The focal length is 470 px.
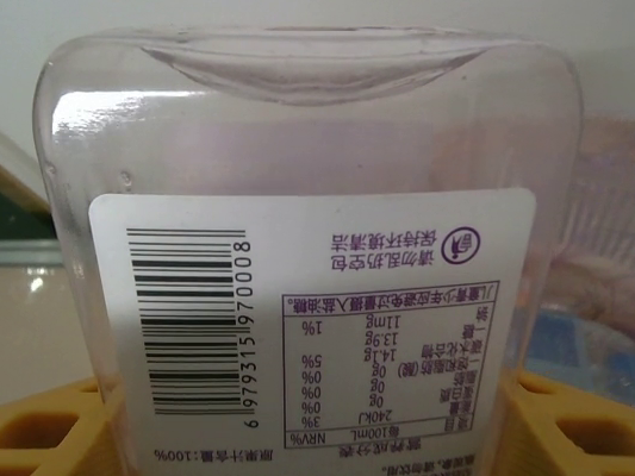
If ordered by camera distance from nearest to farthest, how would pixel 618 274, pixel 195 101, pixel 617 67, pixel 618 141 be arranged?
pixel 195 101, pixel 618 141, pixel 618 274, pixel 617 67

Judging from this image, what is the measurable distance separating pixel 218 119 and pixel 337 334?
3.0cm

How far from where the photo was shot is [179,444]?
0.066m

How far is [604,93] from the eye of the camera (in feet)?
1.330

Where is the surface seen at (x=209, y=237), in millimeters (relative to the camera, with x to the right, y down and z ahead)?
(-13, 0, 54)

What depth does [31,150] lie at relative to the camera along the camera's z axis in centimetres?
63.0

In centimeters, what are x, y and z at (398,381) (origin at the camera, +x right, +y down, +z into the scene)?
(1.1, 1.9, 6.2)

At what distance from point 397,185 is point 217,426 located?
39mm

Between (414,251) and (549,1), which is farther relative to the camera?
(549,1)

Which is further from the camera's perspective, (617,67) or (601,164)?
(617,67)

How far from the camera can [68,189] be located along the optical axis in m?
0.053

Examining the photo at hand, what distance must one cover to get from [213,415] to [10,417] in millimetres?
31

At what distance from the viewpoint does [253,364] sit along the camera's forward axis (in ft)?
0.197

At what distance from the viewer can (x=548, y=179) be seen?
55 mm

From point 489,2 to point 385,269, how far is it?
368 millimetres

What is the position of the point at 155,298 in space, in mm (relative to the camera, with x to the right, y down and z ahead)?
(-20, 7, 57)

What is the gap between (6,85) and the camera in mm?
520

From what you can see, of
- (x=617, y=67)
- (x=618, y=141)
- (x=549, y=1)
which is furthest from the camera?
(x=617, y=67)

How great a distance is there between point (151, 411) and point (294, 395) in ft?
0.062

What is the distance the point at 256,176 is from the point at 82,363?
2.074ft

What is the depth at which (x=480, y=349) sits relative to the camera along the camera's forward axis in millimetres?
63

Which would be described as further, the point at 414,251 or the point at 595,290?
the point at 595,290

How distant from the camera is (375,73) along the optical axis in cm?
5.0
